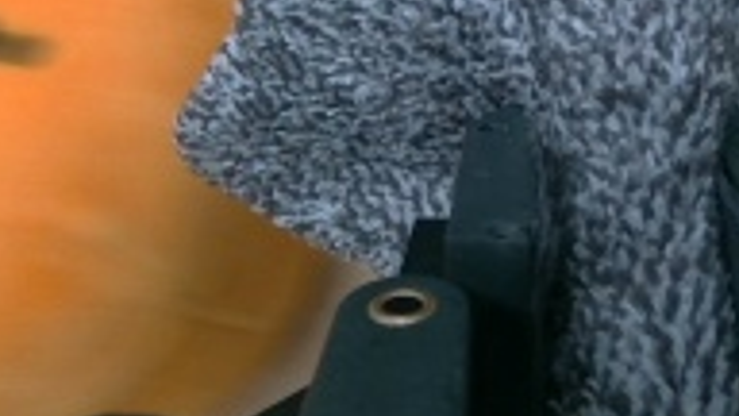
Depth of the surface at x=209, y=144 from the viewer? 12.8 centimetres.
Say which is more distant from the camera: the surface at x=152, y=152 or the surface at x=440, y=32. The surface at x=152, y=152.
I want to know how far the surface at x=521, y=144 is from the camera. 9.0 centimetres.
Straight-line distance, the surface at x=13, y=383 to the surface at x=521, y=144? 10.6 centimetres.
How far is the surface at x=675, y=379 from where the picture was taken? 7.8 centimetres.
